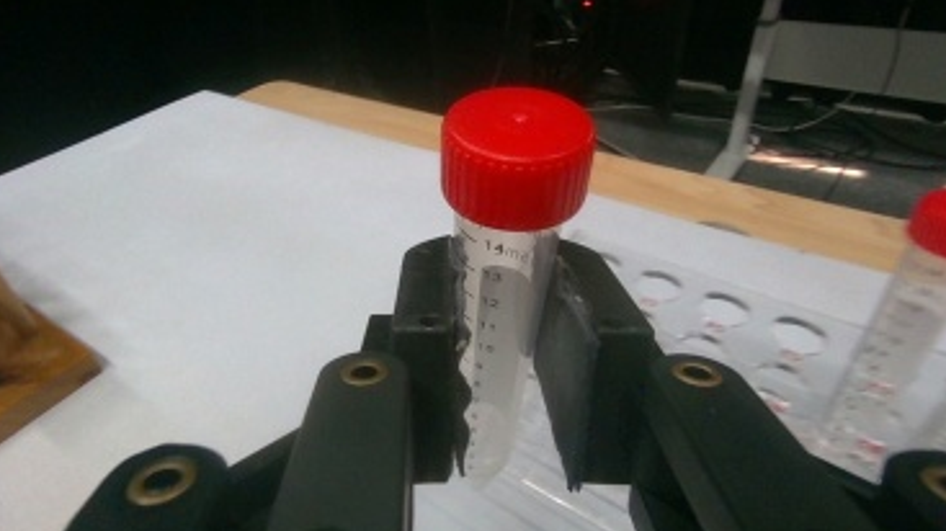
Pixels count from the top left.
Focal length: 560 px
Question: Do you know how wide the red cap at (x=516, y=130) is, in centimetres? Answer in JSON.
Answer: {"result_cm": 1.7}

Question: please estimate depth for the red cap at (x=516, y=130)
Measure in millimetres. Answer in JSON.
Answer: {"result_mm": 64}

